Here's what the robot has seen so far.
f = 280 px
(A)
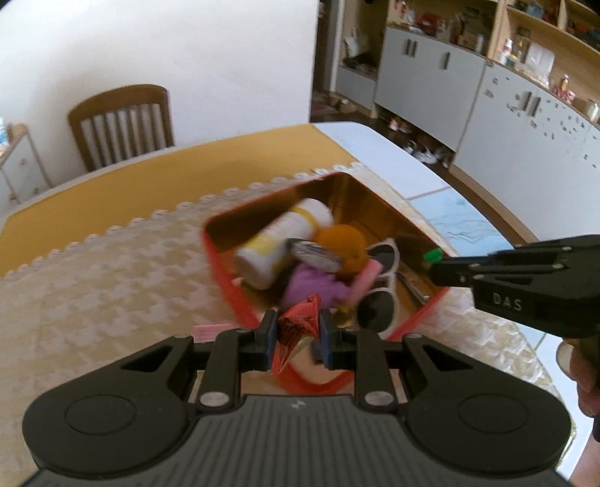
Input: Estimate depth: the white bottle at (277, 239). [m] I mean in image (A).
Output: 0.253 meters
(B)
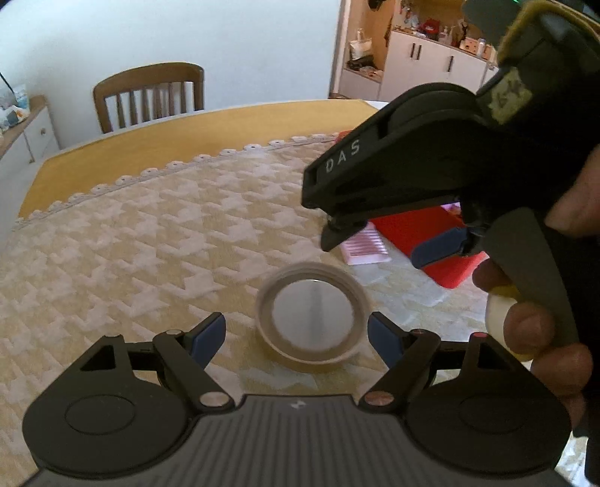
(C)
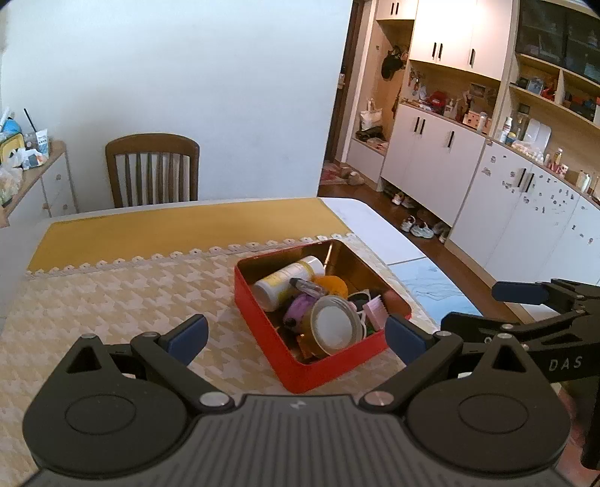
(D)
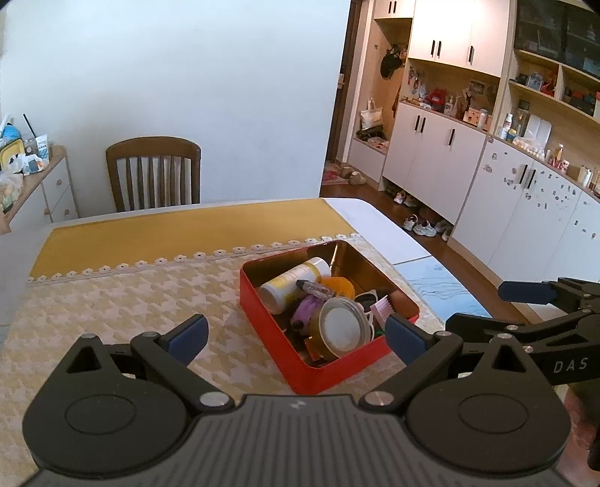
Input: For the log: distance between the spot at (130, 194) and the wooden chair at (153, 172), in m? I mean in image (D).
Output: 0.148 meters
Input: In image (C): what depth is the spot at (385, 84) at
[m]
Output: 2.656 meters
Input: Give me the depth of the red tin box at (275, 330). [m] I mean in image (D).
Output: 0.294 meters
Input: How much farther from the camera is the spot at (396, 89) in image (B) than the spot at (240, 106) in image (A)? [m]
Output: 1.038 meters
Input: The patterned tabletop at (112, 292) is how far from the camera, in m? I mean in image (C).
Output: 0.358 meters
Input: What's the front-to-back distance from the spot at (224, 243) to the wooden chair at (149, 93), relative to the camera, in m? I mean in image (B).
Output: 0.611 meters
